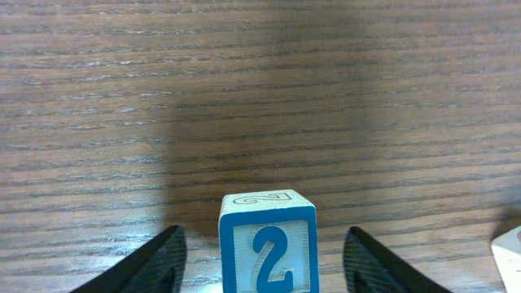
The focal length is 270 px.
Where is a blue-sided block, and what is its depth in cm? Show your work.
Pixel: (269, 218)
Opposite edges: (220, 244), (317, 240)
Span in pixels = √((317 − 220)² + (244 − 240)²) = 97 px
Physical span ≈ 2.9 cm
Depth = focal length × physical span ÷ span in pixels = 270 × 2.9 ÷ 97 = 8.1 cm
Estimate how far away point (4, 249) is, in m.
0.10
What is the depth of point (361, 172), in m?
0.11
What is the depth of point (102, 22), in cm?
10.2
